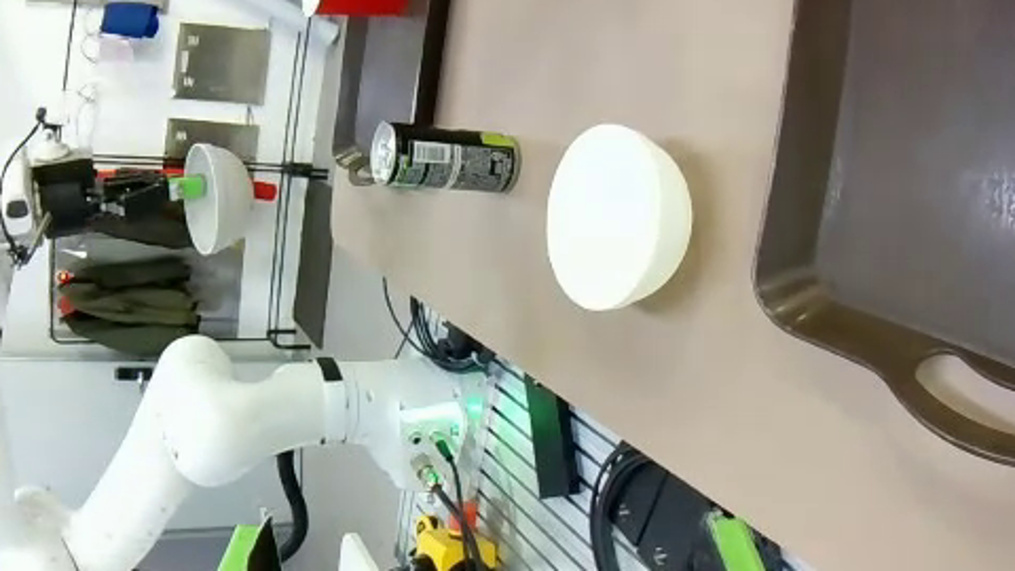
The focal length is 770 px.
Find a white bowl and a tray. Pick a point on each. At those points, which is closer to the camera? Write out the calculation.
White bowl: at (620, 204), depth ~ 43.6 cm
Tray: at (958, 189), depth ~ 29.4 cm
Depths: 29.4 < 43.6
Closer to the camera: tray
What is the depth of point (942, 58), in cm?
29.3
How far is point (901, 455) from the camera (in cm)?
32.3
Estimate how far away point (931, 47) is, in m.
0.30
